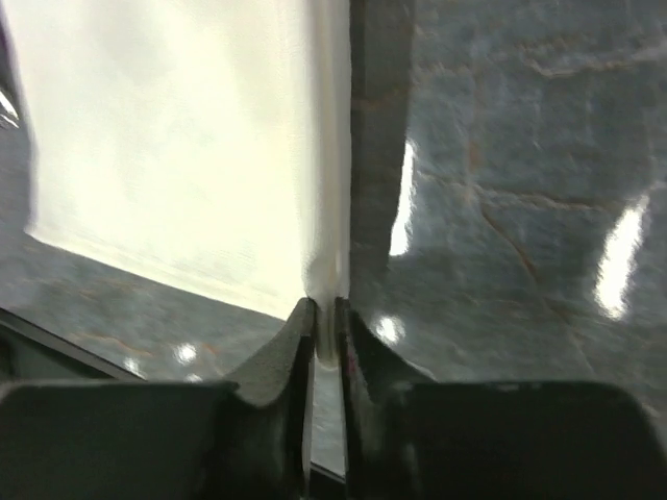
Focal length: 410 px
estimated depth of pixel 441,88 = 13.5 centimetres.
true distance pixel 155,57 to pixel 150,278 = 11.7 centimetres.
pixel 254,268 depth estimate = 18.9 centimetres.
